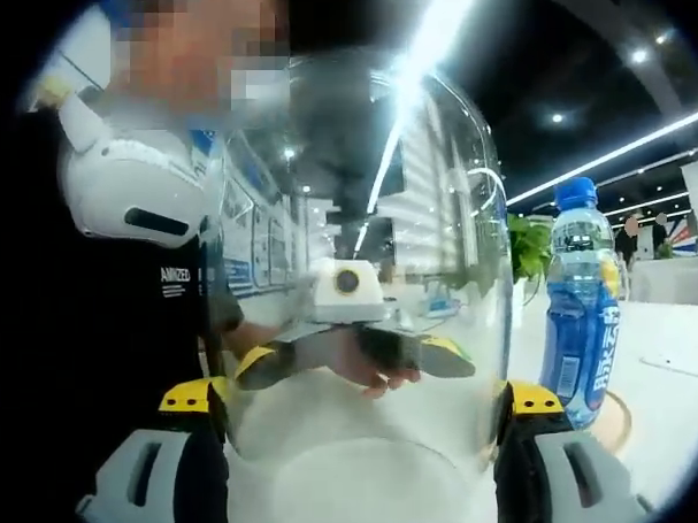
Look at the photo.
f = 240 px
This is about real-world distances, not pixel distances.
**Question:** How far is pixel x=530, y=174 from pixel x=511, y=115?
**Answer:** 160.0cm

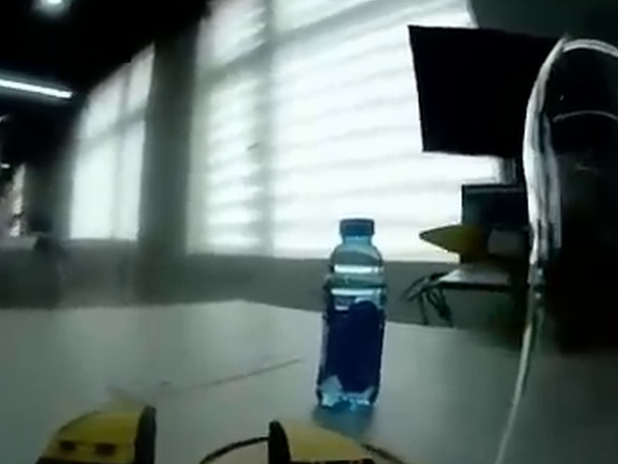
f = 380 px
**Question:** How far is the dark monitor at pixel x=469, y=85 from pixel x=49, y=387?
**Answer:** 109.7cm

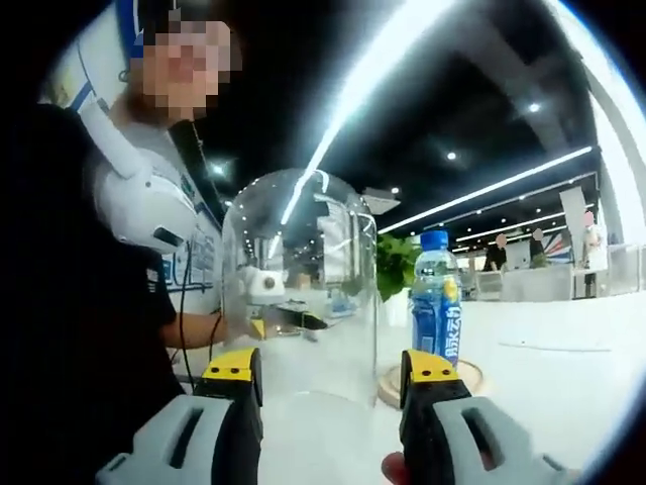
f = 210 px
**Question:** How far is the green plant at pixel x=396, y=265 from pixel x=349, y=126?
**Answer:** 242.7cm

